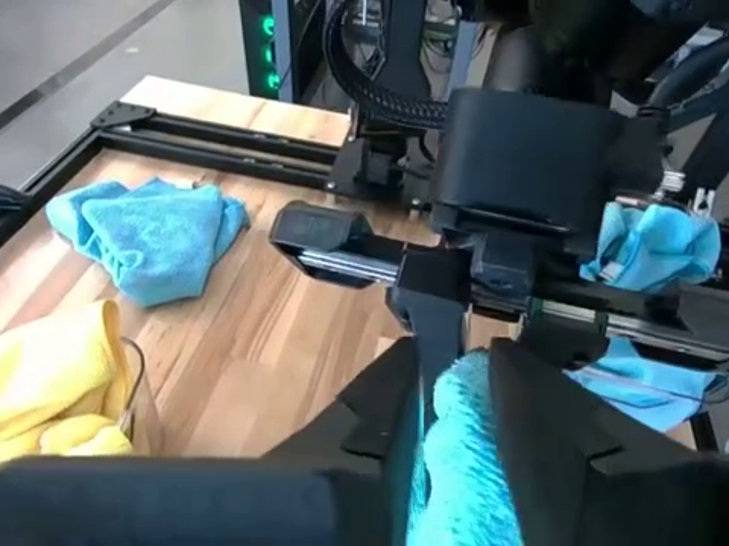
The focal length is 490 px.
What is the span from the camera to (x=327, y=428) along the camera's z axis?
2.63 inches

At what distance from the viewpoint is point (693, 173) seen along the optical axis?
513mm

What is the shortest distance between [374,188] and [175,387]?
32.3 centimetres

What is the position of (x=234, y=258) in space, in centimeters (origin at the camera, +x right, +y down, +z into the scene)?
(-14.2, -1.6, 56.1)

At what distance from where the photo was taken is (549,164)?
0.13 meters

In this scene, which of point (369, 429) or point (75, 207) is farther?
point (75, 207)

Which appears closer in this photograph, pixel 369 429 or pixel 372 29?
pixel 369 429

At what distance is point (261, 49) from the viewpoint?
2.11 metres

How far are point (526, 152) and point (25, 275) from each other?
55.4 cm

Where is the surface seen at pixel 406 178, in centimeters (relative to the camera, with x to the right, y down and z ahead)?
(5.4, -12.1, 62.5)

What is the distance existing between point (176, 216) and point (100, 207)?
0.247ft

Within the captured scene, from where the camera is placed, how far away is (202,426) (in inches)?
16.94

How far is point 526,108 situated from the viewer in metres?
0.13

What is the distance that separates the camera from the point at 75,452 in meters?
0.28

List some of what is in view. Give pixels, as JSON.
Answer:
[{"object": "teal towel", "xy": [456, 440]}]

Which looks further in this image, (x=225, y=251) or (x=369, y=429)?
(x=225, y=251)

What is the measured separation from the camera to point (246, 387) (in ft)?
1.50

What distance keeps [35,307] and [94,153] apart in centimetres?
24.8
